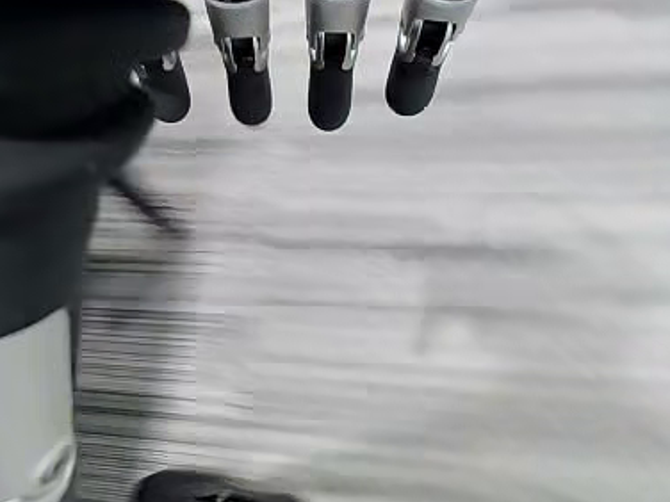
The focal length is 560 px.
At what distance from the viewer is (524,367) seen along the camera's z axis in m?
0.575

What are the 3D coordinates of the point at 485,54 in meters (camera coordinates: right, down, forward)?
(0.184, -0.244, 0.710)

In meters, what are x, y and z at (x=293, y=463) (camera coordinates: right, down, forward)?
(-0.046, 0.226, 0.586)

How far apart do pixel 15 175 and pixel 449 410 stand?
0.567m

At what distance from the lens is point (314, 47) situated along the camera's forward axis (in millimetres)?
154

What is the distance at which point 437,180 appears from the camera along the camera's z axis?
0.664 m

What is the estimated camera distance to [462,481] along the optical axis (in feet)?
1.826

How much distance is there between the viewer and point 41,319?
71mm

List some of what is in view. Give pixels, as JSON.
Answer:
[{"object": "grey striped floor", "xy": [596, 259]}]

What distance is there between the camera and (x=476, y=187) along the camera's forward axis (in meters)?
0.652

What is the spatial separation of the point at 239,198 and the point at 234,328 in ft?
0.557

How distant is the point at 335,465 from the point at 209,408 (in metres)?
0.155

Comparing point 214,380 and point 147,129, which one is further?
point 214,380

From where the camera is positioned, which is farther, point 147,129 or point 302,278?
point 302,278

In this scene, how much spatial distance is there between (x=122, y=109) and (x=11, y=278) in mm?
25

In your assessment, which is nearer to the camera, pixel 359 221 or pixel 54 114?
pixel 54 114

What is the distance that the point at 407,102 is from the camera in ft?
0.569

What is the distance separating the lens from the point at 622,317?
57.6 centimetres
